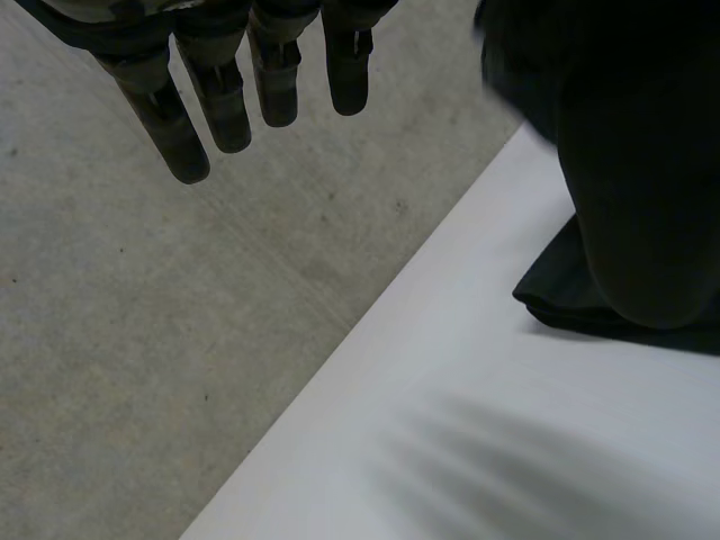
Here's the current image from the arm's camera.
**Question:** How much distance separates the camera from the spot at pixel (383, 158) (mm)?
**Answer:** 742

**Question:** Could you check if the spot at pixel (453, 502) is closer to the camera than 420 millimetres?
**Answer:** Yes.

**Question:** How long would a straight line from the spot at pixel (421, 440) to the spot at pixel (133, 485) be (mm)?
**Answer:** 437

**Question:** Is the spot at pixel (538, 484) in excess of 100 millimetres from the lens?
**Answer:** Yes.

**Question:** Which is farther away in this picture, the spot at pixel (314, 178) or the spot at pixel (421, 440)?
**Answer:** spot at pixel (314, 178)

